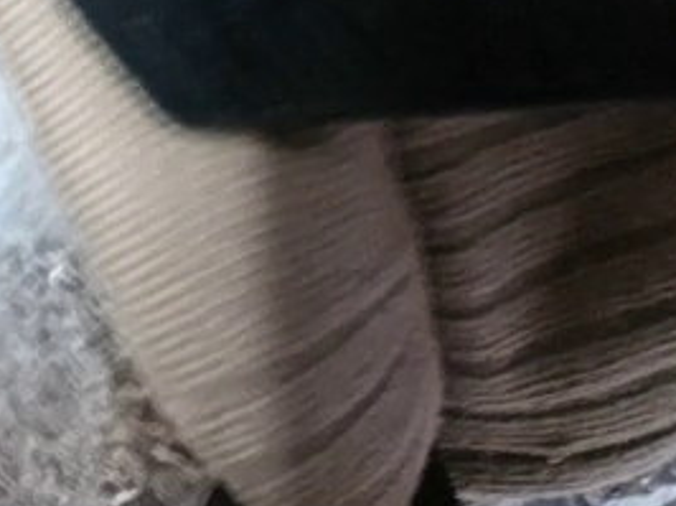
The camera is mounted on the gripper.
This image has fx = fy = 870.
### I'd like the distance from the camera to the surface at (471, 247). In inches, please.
~3.0 inches

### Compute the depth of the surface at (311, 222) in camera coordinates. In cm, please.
~6.1 centimeters

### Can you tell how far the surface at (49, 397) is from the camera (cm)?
~9.0 centimeters

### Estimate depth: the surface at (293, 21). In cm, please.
~4.8 centimeters

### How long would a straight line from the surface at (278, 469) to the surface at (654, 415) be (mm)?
~38 millimeters

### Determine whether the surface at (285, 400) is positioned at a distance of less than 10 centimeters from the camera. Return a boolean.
true

